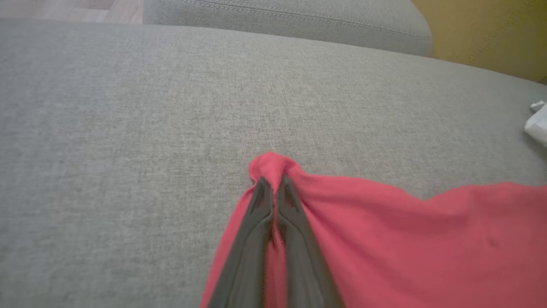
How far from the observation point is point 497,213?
4.41 inches

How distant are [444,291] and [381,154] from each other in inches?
2.87

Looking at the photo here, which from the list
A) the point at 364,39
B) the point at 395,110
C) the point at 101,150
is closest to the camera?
the point at 101,150

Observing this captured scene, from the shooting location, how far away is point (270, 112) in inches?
5.06

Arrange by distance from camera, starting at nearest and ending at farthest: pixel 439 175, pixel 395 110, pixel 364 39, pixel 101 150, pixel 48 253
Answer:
pixel 48 253 → pixel 101 150 → pixel 439 175 → pixel 395 110 → pixel 364 39

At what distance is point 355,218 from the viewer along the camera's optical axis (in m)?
0.098

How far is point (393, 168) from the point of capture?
121mm

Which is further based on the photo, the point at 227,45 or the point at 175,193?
the point at 227,45

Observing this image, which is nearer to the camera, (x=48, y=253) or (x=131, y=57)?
(x=48, y=253)

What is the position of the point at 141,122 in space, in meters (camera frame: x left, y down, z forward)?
(0.069, -0.022, 0.108)

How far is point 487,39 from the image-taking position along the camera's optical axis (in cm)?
38.4

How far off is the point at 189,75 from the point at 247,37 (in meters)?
0.081

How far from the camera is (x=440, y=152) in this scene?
137mm

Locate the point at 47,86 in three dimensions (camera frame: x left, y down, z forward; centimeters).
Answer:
(12.8, -4.4, 11.1)

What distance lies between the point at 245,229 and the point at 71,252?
6.4 centimetres

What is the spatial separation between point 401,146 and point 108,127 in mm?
168

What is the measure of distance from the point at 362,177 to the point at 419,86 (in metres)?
0.136

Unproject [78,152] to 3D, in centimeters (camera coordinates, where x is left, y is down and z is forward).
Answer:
(8.9, -0.5, 9.3)

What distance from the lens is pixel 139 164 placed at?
0.310 feet

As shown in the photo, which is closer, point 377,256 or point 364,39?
point 377,256

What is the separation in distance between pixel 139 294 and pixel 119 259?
0.015 m

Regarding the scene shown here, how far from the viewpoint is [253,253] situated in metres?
0.064

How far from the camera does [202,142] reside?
0.107 meters
